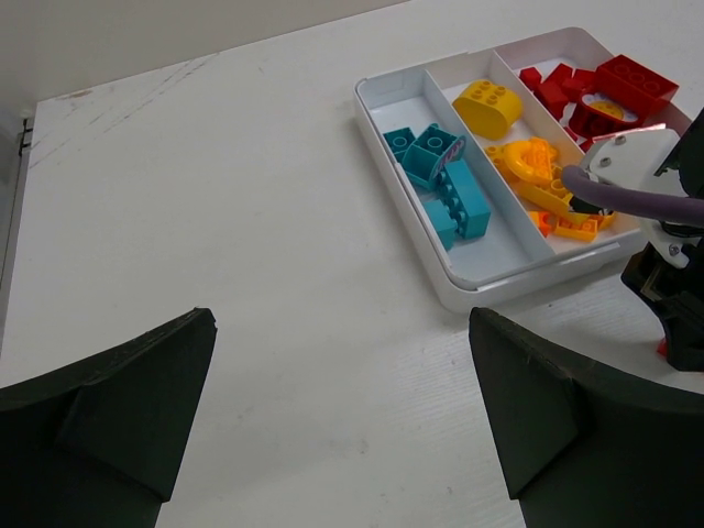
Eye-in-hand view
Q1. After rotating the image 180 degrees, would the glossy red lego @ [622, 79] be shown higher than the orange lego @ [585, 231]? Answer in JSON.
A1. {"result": "no"}

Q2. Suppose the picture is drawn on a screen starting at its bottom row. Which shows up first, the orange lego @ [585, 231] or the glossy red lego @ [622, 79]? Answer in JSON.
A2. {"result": "the orange lego"}

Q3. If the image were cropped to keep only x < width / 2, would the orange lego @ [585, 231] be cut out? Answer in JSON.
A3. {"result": "yes"}

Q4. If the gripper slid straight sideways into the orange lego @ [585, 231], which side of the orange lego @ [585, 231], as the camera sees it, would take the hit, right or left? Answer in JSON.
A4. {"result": "left"}

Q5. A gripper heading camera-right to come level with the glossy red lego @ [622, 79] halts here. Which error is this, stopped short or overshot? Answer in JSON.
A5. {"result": "stopped short"}

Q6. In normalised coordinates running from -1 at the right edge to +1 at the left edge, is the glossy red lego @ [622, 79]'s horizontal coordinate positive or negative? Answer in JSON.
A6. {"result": "negative"}

